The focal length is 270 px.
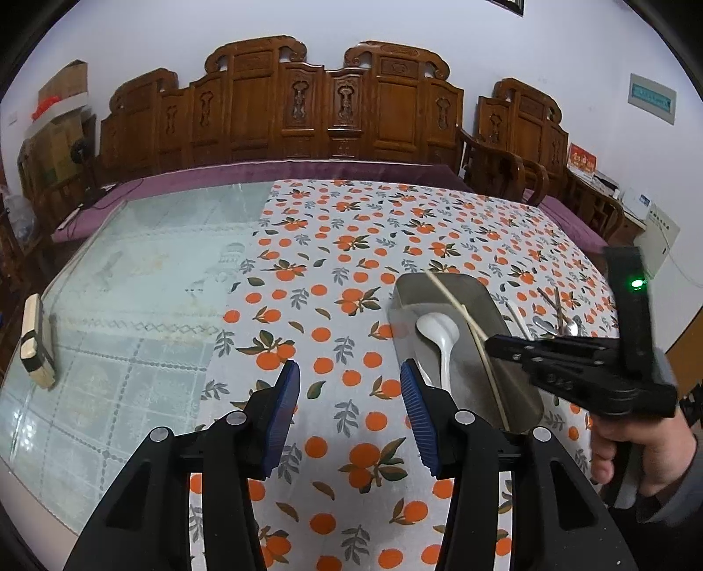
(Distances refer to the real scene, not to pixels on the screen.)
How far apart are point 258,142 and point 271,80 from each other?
1.106ft

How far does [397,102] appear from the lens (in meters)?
1.045

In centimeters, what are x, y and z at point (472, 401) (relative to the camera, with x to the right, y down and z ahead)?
(13.2, 11.2, 25.8)

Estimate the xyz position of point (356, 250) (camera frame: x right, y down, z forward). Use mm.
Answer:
(10, -79, 437)

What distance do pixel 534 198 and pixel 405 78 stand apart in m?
0.839

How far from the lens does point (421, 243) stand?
18.43 inches

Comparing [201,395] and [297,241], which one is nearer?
[201,395]

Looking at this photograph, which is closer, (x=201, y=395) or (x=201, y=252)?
(x=201, y=395)

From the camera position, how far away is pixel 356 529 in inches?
6.54

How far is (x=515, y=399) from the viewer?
24.0 cm

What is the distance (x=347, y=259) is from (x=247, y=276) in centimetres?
15.5

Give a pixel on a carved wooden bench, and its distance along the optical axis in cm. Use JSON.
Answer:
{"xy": [286, 113], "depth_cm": 104.4}

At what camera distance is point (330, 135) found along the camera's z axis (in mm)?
1117

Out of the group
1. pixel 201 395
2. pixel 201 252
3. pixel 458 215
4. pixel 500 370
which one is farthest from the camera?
pixel 458 215

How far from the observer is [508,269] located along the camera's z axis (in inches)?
17.32

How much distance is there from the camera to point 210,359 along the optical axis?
0.277 m

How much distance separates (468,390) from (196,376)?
30.5cm

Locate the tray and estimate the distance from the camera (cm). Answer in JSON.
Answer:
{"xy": [431, 289], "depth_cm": 34.0}

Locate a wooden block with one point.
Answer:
(38, 343)

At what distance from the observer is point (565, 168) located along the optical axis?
1.162 metres
